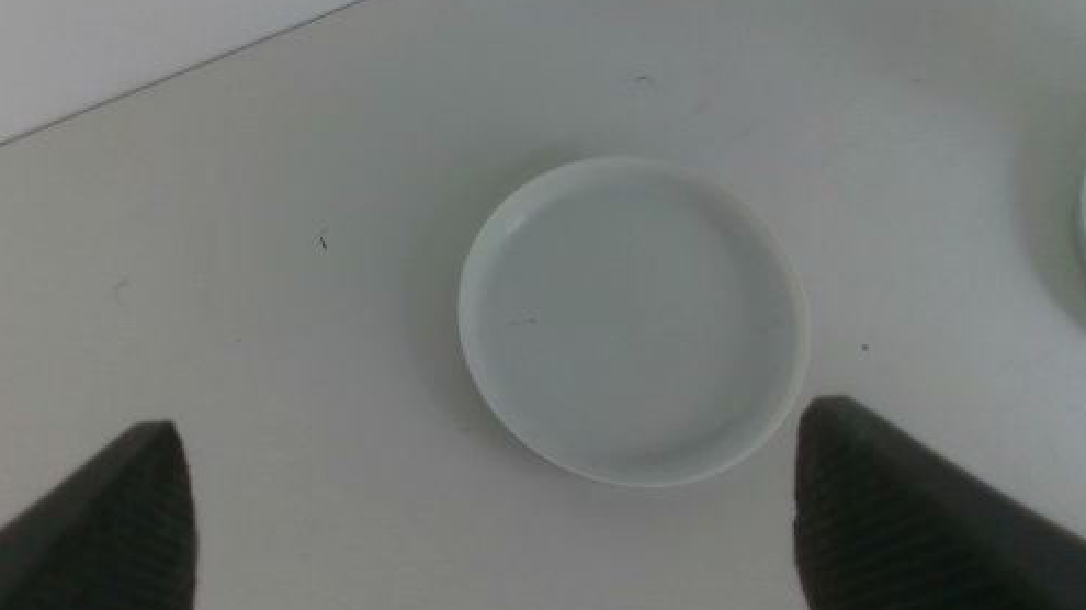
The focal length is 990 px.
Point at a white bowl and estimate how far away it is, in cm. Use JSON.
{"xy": [632, 303], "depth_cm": 57.2}
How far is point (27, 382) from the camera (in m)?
0.537
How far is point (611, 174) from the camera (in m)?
0.604
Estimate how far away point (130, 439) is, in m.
0.110
